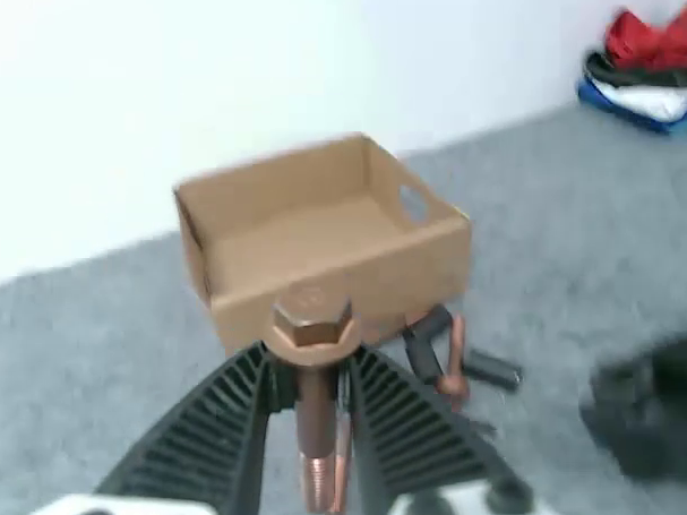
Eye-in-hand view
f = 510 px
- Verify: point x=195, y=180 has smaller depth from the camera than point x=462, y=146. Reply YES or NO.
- YES
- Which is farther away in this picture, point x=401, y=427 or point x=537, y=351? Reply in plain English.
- Comparing how far point x=401, y=427 and point x=537, y=351 are from the camera, the farther is point x=537, y=351.
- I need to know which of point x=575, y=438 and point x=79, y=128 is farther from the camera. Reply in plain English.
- Of the pair point x=575, y=438 and point x=79, y=128, the one farther out is point x=79, y=128.
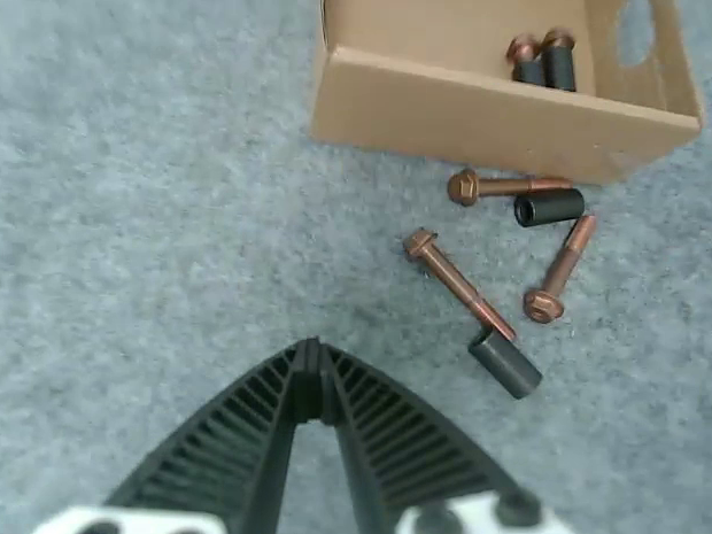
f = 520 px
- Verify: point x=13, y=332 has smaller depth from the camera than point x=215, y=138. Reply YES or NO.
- YES
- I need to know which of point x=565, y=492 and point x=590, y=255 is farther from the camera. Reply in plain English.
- Of the pair point x=565, y=492 and point x=590, y=255, the one farther out is point x=590, y=255.
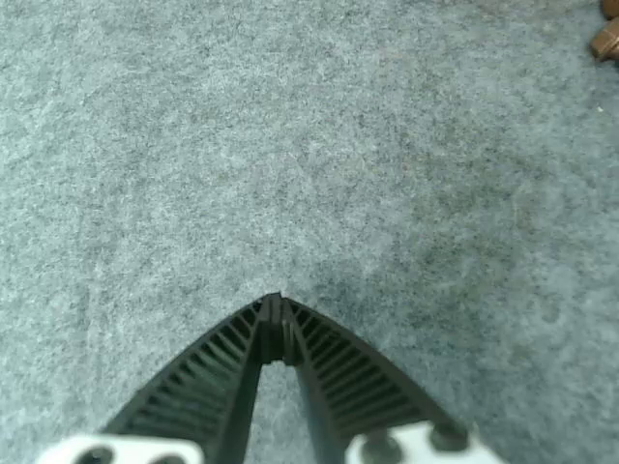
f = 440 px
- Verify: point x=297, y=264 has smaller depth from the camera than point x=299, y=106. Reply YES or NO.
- YES
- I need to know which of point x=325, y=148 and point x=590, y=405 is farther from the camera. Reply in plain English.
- Of the pair point x=325, y=148 and point x=590, y=405, the one farther out is point x=325, y=148.
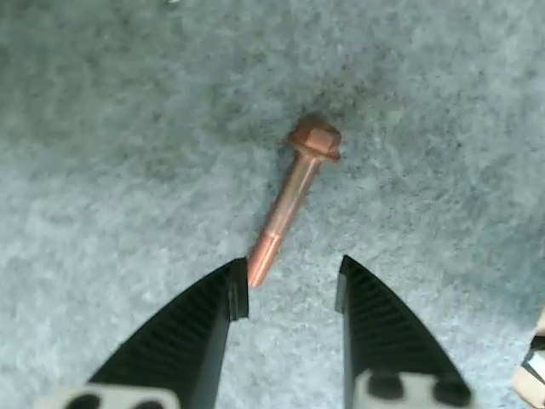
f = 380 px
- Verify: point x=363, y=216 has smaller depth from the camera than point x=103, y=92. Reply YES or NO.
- NO
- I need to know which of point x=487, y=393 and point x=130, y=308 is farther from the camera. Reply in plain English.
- Of the pair point x=487, y=393 and point x=130, y=308, the one farther out is point x=487, y=393.
